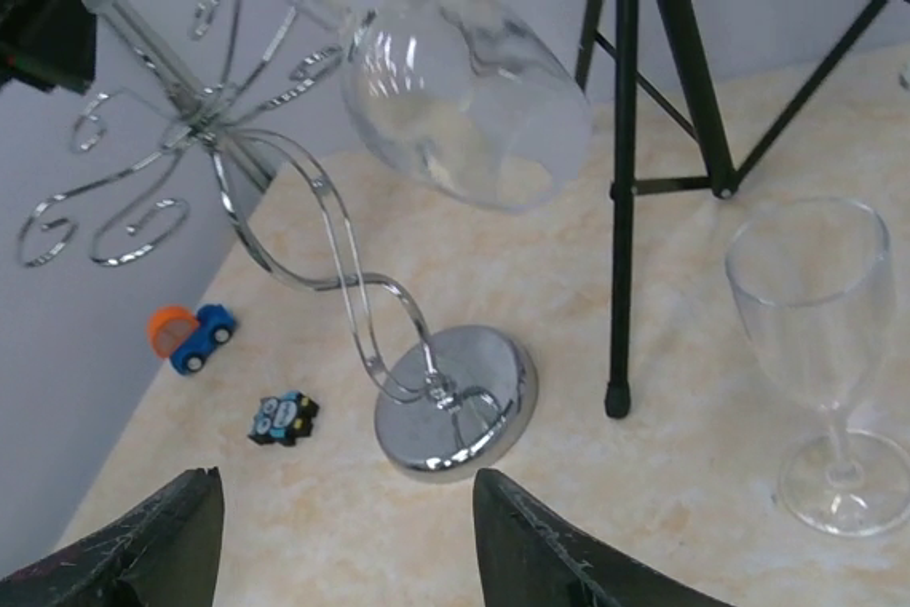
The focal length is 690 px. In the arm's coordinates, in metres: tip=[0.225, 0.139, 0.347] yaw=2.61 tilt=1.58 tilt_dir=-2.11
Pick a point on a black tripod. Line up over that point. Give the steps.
Black tripod: at (625, 210)
Where the gripper would land: below the picture
Gap right in the picture ≈ 0.075 m
Gap up in the picture ≈ 0.288 m
Picture right, in the arm's axes = (cos(yaw), sin(yaw)) = (cos(2.61), sin(2.61)) = (-0.862, 0.507)
Picture up, in the arm's axes = (-sin(yaw), cos(yaw)) = (-0.507, -0.862)
Move = gap right × picture right + gap up × picture up = 0.075 × (-0.862, 0.507) + 0.288 × (-0.507, -0.862) = (-0.211, -0.210) m
Target = tip + move = (0.225, 0.139) + (-0.211, -0.210) = (0.014, -0.071) m
Length of the move = √((-0.211)² + (-0.210)²) = 0.298 m
Lined up to begin with (within 0.02 m)? 0.298 ≥ 0.02, so no
